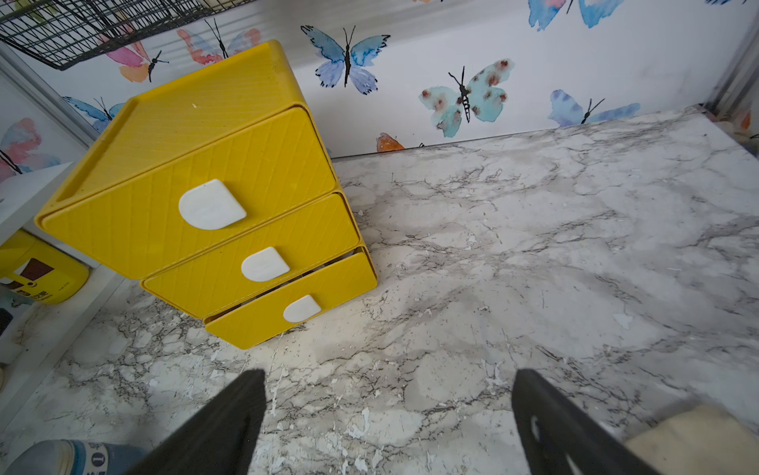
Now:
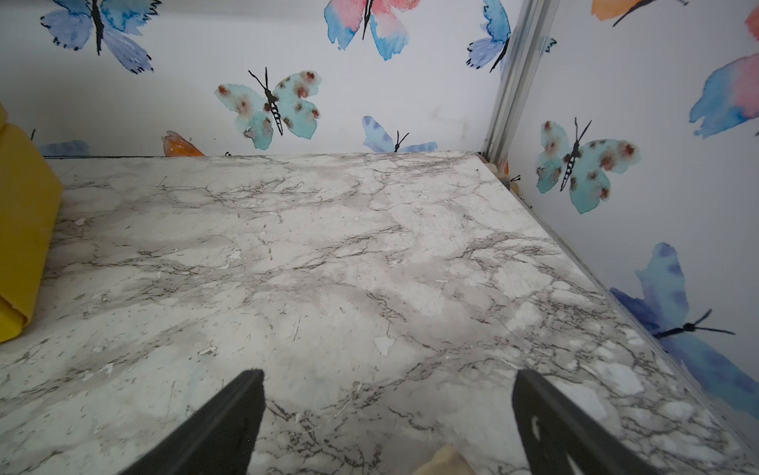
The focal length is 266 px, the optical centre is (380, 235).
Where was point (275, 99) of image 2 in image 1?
[468, 92]
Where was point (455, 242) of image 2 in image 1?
[686, 229]
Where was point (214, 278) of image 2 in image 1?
[465, 257]
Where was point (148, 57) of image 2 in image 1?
[375, 80]
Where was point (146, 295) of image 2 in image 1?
[426, 266]
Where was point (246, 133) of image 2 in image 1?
[438, 125]
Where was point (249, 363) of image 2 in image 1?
[515, 320]
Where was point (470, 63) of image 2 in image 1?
[711, 1]
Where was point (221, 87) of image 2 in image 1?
[424, 91]
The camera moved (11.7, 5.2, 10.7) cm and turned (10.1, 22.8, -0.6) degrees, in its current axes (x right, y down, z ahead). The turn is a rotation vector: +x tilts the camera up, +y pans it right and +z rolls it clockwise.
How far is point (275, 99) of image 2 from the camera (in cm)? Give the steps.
Same point in image 1: (468, 92)
Lens distortion: small, but non-square pixels can throw off triangulation
Depth by eye ≈ 40.4 cm
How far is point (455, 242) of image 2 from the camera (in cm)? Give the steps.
Same point in image 1: (686, 229)
Lens distortion: small
With the camera's turn undone = (686, 229) rotated by (-10.1, -22.8, 0.6) degrees = (512, 274)
Disparity in x = 512 - 455 = 57 px
Pixels from centre = 512 - 380 = 132 px
Depth = (focal length · move right - pixels from centre · move ahead) / disparity = (266 · 11.7 - 132 · 10.7) / 57 = (3112.2 - 1412.4) / 57 = 1699.8 / 57 = 29.8 cm
